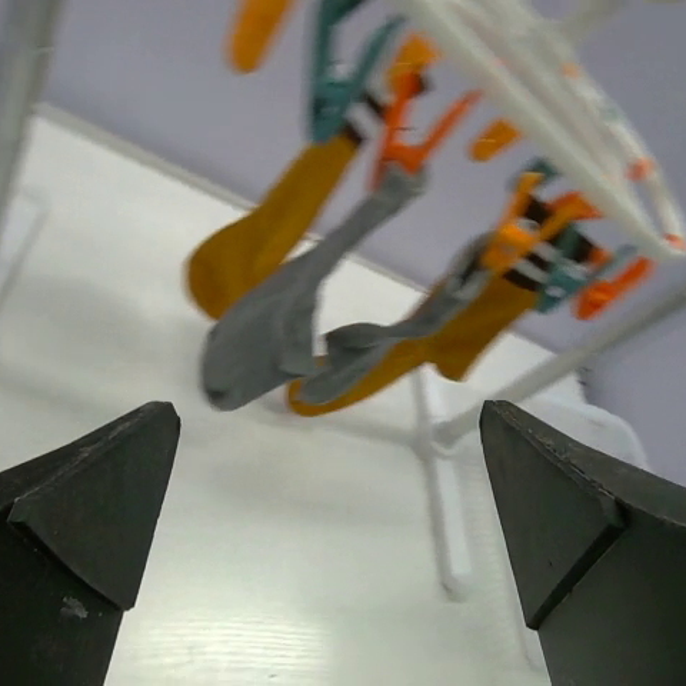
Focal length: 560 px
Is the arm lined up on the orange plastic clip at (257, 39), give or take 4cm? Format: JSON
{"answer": false}
